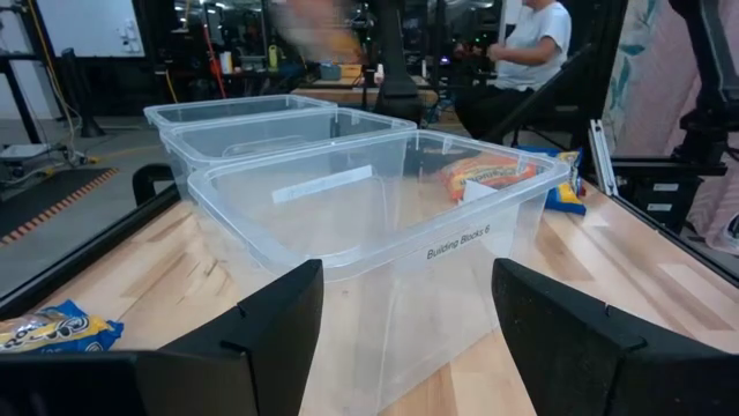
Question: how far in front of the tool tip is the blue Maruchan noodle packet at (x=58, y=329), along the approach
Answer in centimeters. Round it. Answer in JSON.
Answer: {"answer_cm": 14}

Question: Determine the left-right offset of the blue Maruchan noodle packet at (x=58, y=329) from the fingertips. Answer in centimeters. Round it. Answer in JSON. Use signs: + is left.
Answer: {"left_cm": 25}

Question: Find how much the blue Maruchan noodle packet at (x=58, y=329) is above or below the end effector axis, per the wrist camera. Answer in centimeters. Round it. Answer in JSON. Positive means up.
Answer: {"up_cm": -13}

